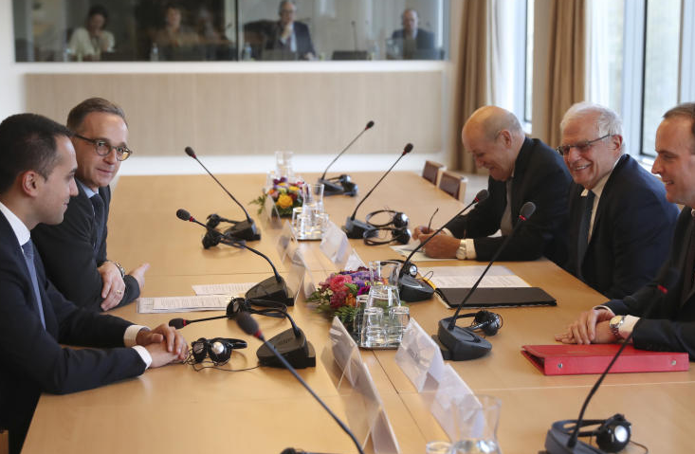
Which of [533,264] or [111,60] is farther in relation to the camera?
[111,60]

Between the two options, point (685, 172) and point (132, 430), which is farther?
point (685, 172)

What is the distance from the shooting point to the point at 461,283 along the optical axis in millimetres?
3049

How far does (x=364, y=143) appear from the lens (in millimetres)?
10456

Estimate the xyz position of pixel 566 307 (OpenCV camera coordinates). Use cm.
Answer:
(67, 25, 282)

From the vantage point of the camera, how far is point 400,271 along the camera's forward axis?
306cm

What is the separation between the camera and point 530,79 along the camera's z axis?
9790 millimetres

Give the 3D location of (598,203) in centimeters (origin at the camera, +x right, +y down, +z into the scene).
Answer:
(94, -9, 342)

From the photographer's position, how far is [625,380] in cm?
216

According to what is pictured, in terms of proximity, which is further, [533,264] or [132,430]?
[533,264]

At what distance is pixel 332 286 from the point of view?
263cm

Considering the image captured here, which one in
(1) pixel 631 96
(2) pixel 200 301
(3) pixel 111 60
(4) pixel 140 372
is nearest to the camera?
(4) pixel 140 372

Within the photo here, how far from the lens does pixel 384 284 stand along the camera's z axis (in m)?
2.48

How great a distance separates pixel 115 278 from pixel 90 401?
83 centimetres

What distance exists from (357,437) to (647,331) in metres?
0.94

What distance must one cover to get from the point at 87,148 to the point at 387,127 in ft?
24.2

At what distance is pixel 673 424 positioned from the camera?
189 cm

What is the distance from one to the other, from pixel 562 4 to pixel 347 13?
3.27 metres

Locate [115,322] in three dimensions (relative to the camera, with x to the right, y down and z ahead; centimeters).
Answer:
(-62, 25, 246)

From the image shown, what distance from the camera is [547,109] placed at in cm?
796

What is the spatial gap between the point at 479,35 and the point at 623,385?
816cm

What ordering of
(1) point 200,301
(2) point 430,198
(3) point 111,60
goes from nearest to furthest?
(1) point 200,301
(2) point 430,198
(3) point 111,60

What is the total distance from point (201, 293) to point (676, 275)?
1.65 metres
